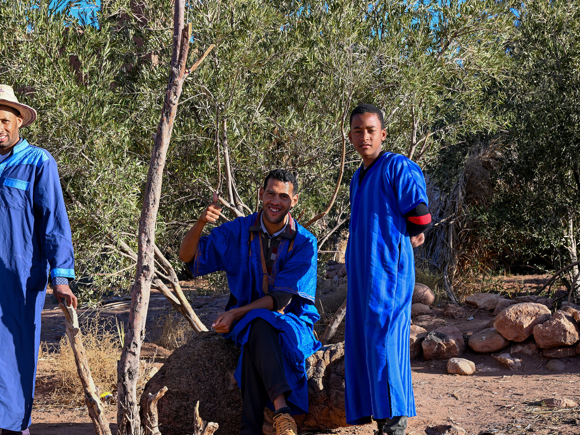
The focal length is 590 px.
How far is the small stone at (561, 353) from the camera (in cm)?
585.9
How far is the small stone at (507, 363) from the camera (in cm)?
585.2
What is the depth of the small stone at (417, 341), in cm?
643.0
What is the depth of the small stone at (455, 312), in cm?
740.2
